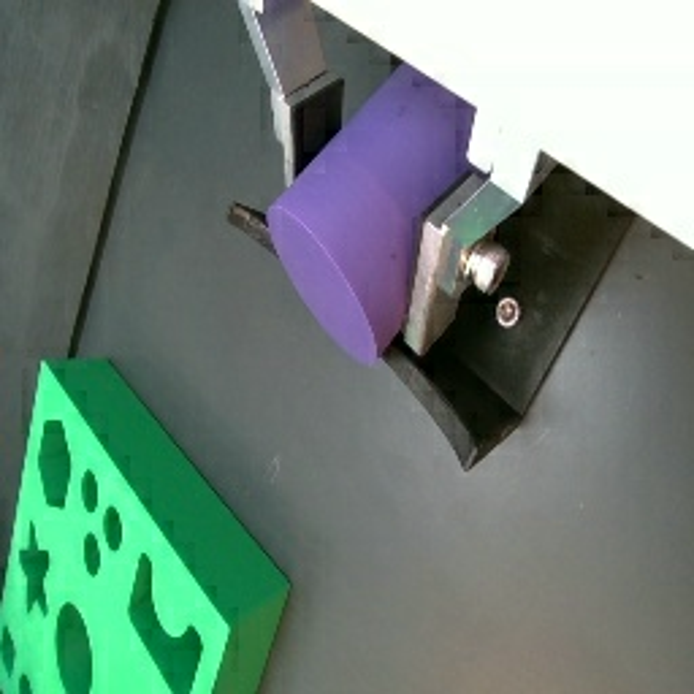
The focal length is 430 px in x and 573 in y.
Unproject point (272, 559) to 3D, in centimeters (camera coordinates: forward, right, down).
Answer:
(26.0, -4.1, 9.7)

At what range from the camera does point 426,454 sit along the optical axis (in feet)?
0.677

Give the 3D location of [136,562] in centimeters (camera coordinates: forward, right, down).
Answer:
(25.4, -12.2, 9.6)

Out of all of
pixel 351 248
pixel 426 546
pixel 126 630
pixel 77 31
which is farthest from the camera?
pixel 77 31

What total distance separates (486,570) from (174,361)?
0.233 meters

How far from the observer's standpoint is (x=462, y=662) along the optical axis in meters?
0.197

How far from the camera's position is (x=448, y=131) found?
123mm

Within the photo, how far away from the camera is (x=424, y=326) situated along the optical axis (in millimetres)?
127

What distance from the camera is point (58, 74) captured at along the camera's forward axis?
314 millimetres

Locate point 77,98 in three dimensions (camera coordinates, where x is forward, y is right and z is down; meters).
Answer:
(0.321, -0.200, -0.144)

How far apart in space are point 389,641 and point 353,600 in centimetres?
2.4

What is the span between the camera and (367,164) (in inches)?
4.70

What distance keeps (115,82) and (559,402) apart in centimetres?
34.6

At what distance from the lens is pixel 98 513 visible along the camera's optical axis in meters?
0.277

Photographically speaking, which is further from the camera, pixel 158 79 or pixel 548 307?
pixel 158 79

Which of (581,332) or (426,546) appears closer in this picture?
(581,332)

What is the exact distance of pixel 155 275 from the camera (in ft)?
1.062

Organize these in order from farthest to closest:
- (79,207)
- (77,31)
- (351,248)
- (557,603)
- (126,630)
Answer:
(79,207)
(77,31)
(126,630)
(557,603)
(351,248)

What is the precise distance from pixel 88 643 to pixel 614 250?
39.7 centimetres

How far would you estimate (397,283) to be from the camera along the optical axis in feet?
0.393

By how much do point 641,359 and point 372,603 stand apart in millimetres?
151

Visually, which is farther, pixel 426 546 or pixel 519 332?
pixel 426 546

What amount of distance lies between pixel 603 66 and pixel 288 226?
8.5 cm
